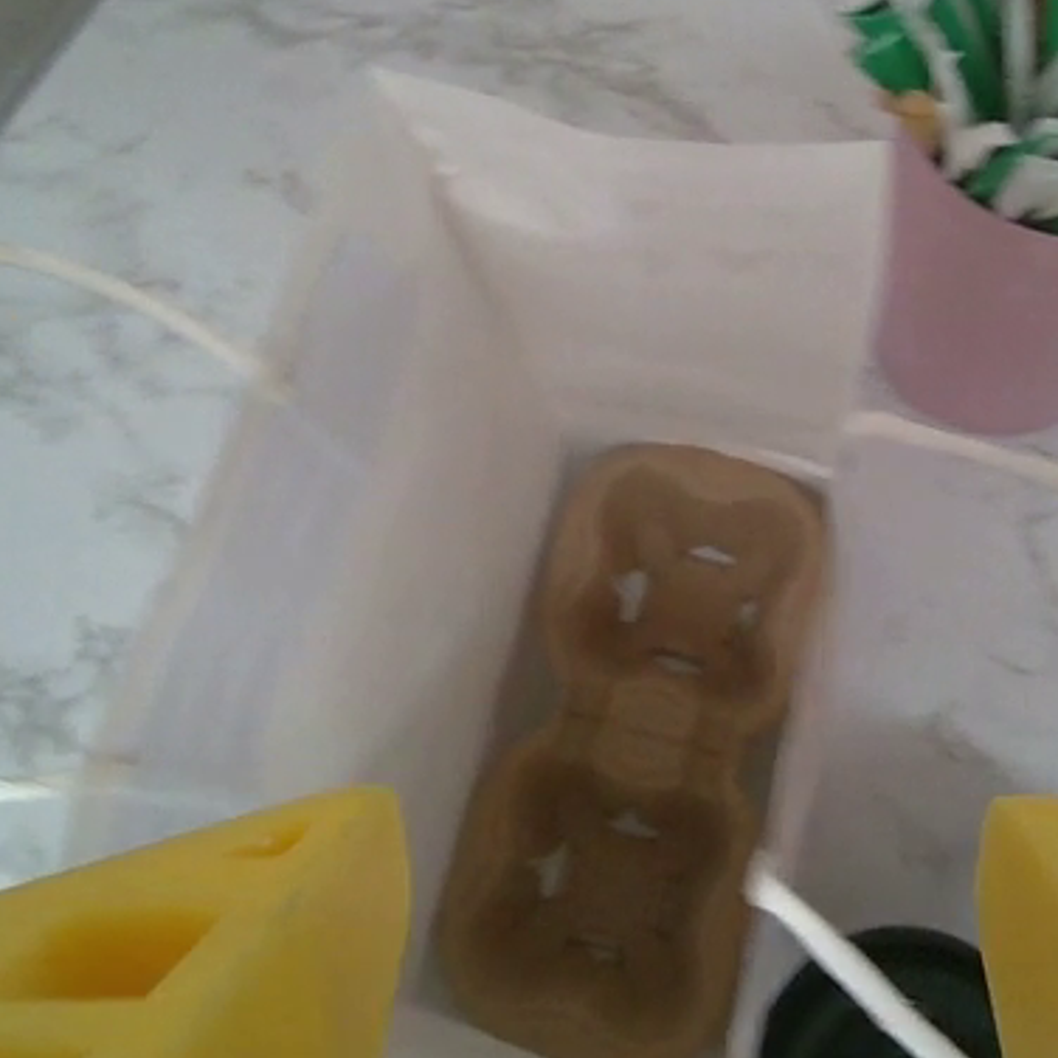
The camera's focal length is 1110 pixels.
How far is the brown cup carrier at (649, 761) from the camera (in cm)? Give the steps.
Actual size ~ 10.3 cm
Edges: (498, 728), (767, 788)
Size in the image = sqrt((767 - 498)**2 + (788 - 728)**2) = 276 px
Distance = focal length * actual size / size in the image = 1110 * 10.3 / 276 = 41.4 cm
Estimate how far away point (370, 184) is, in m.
0.235
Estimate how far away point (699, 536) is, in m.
0.452
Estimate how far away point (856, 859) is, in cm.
41.9
